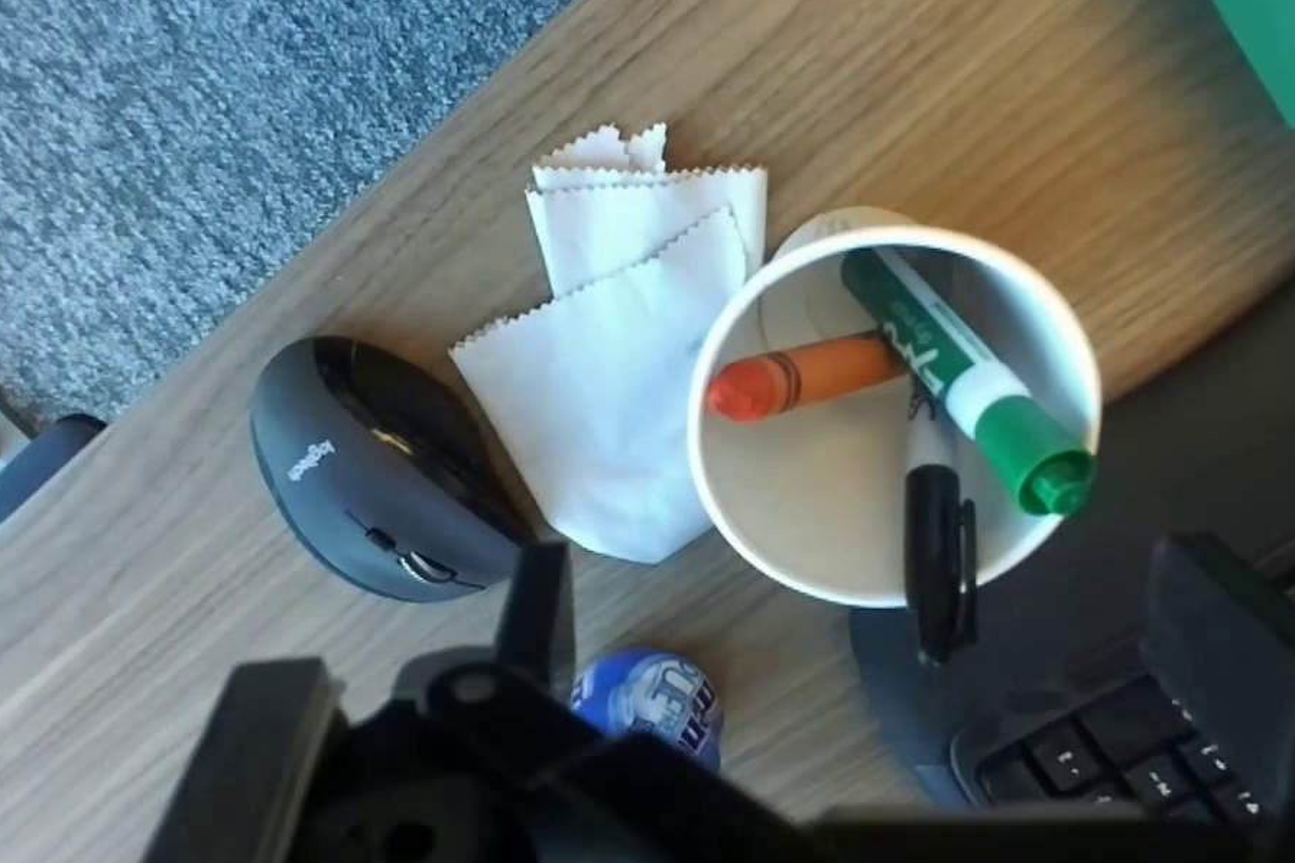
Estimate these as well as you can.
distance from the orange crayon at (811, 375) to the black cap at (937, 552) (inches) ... 2
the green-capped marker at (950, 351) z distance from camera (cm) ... 25
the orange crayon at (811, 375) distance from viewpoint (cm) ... 25
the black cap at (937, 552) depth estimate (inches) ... 10
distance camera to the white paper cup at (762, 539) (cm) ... 26
